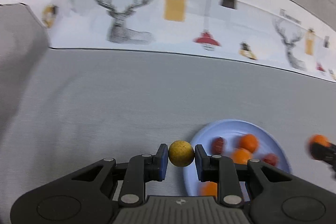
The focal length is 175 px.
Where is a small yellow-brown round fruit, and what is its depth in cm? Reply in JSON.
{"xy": [181, 153], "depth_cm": 13.9}
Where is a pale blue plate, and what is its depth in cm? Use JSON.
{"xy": [234, 127], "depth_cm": 30.6}
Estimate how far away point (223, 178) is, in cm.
7.8
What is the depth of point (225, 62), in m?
0.464
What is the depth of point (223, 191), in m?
0.066
